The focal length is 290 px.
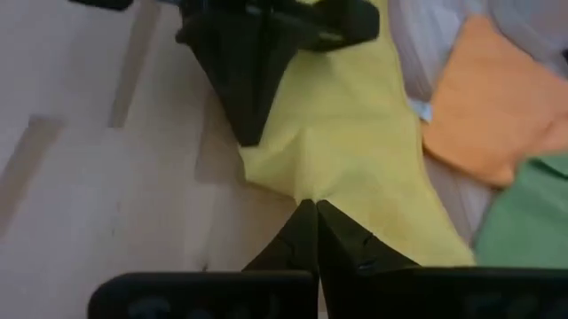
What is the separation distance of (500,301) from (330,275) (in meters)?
0.048

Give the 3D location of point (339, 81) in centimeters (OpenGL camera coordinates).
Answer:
(4.6, 6.6, -24.1)

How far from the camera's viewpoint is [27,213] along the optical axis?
134 millimetres

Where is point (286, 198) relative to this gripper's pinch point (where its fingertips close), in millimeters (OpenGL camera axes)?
(-9, -5, -75)

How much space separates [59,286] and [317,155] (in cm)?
15.2

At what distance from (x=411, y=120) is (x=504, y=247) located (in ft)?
0.399

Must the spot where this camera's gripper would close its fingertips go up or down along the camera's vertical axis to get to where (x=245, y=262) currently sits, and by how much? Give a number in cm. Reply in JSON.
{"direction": "down", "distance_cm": 3.7}

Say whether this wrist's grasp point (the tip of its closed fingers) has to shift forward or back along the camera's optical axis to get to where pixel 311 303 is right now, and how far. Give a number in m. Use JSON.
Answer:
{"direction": "back", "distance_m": 0.072}

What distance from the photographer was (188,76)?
20.1cm

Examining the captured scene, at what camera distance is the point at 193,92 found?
196 mm

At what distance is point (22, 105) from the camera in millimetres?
155

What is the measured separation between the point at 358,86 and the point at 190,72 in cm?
13.7

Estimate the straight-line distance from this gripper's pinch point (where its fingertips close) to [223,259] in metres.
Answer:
0.071

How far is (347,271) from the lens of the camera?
0.217 feet

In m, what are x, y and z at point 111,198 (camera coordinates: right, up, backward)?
(-0.090, -0.020, -0.149)

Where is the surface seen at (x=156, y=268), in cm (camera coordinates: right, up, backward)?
(-6.3, -5.3, -14.2)

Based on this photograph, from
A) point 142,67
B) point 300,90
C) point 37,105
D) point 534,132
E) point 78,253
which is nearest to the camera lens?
point 78,253

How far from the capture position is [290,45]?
16.9 centimetres

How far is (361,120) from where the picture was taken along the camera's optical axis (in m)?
0.231

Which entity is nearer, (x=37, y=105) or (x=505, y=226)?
(x=37, y=105)

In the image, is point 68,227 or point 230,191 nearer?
point 68,227

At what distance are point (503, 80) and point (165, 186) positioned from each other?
0.393 metres

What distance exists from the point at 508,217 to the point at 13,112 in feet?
1.146

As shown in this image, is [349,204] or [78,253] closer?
[78,253]

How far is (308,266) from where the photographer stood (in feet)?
0.198

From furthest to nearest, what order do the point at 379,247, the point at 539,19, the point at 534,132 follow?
the point at 539,19 → the point at 534,132 → the point at 379,247

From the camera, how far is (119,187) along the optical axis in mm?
153
